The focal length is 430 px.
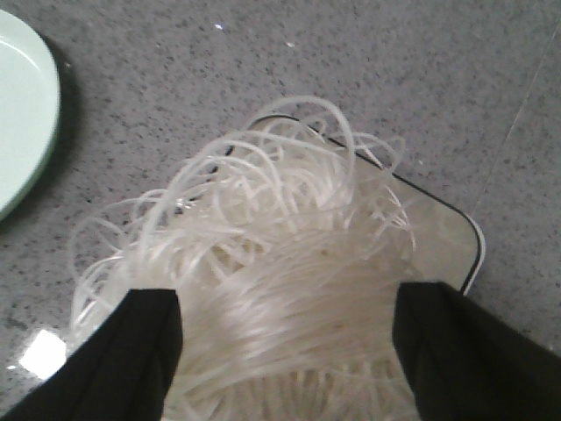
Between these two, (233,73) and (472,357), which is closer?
(472,357)

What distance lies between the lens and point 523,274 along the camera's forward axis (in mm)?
248

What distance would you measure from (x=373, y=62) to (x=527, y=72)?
0.105 meters

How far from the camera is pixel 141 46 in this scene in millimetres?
300

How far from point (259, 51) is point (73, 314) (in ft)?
0.665

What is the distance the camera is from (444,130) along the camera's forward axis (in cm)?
28.1

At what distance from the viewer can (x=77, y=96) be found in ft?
0.931

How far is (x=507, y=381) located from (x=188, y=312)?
105mm

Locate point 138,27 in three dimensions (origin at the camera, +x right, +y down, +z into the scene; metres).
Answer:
(-0.098, -0.121, 0.305)

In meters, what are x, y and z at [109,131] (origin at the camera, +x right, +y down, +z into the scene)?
(-0.107, -0.044, 0.275)

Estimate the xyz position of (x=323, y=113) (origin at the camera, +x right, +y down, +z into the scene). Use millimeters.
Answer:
(30, -57, 282)

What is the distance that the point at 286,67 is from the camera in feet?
0.972

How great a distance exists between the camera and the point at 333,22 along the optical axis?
12.28 inches

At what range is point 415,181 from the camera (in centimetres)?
26.7

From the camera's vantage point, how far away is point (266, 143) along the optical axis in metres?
0.238

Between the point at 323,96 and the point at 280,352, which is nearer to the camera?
the point at 280,352

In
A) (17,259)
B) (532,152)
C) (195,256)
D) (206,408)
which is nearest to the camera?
(206,408)

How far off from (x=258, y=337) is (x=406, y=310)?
0.062 m

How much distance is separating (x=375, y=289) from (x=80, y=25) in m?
0.272

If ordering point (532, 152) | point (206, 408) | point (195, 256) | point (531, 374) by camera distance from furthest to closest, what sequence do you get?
point (532, 152), point (195, 256), point (206, 408), point (531, 374)

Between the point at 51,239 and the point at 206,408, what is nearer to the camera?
the point at 206,408

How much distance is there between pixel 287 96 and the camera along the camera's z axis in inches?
11.34

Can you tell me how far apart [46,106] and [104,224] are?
3.29 inches
